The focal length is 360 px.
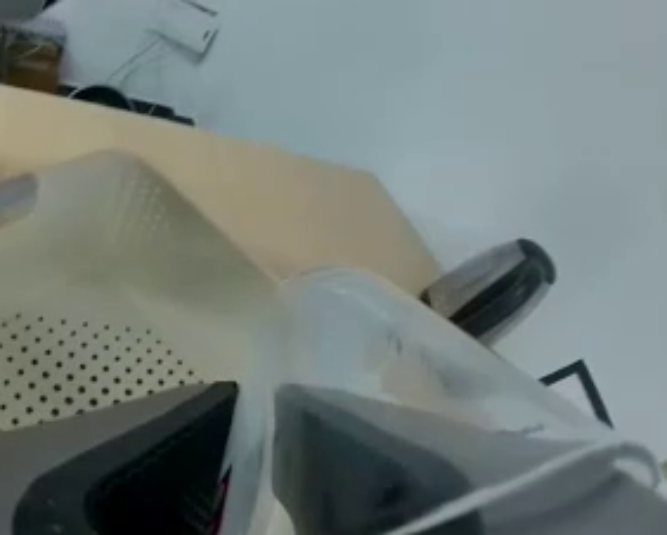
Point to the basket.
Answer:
[15,301]

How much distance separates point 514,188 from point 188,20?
1.599 m

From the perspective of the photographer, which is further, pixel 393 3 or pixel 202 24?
pixel 202 24

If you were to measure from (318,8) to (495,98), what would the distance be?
742 mm

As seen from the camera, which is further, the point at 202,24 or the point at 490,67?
the point at 202,24

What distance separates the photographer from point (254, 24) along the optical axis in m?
1.287

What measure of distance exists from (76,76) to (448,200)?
1797 millimetres

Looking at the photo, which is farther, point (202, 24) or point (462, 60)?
point (202, 24)

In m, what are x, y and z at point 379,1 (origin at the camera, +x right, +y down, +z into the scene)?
(0.176, -0.791, 0.922)

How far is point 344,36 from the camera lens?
1015mm

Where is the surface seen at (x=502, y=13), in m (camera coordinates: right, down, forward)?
(0.429, -0.572, 0.708)

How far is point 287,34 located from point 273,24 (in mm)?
121

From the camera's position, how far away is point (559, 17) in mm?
632

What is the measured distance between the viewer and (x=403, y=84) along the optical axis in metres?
0.896

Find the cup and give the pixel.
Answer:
[431, 358]

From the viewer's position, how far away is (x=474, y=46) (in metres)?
0.766

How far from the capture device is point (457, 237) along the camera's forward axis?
82.8cm

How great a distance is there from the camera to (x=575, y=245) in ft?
2.190

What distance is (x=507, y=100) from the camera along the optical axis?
0.733 m
